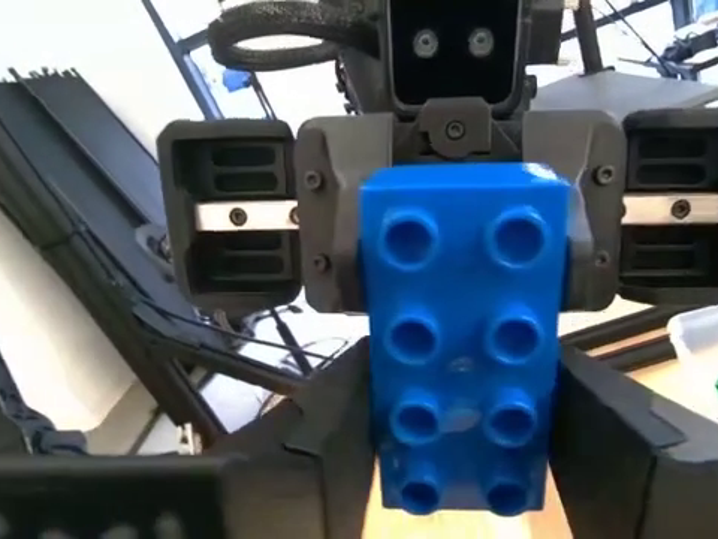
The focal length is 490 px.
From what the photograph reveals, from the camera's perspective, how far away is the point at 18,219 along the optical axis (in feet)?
1.597

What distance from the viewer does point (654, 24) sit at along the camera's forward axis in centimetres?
248.9

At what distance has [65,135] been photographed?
2.608 meters

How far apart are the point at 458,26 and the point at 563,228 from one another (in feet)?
0.365

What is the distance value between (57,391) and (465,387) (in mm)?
3202

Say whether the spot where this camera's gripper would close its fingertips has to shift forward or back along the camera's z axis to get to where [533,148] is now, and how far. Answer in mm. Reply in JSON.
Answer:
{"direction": "forward", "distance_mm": 23}

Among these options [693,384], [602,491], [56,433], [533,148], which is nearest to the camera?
[602,491]

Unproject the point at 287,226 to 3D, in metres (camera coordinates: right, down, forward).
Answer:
(-0.023, -0.014, 0.163)

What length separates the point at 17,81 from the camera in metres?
2.491

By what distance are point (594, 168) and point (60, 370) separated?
322.3cm

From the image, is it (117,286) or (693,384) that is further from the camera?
(117,286)

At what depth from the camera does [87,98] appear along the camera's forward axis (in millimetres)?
2934

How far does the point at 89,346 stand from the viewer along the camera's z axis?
3.014 m

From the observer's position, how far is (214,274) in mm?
176

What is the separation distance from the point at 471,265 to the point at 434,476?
0.040m

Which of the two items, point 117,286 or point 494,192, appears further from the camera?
point 117,286

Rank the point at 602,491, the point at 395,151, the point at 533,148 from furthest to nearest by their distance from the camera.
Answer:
the point at 395,151
the point at 533,148
the point at 602,491

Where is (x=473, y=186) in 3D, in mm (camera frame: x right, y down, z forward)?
(18, -13, 73)

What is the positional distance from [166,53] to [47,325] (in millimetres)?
1762

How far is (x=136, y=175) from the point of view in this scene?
2940 millimetres

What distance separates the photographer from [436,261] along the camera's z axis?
3.03 inches

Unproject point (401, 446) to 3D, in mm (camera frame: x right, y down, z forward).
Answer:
(8, 33, 89)

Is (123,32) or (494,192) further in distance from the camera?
(123,32)

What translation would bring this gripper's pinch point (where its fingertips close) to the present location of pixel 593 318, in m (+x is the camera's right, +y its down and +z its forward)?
(0.282, 0.045, 0.495)

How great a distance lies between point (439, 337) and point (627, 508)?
0.036m

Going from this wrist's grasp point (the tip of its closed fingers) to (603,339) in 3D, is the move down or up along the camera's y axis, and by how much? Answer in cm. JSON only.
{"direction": "down", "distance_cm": 6.5}

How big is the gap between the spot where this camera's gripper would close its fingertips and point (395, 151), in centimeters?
7.7
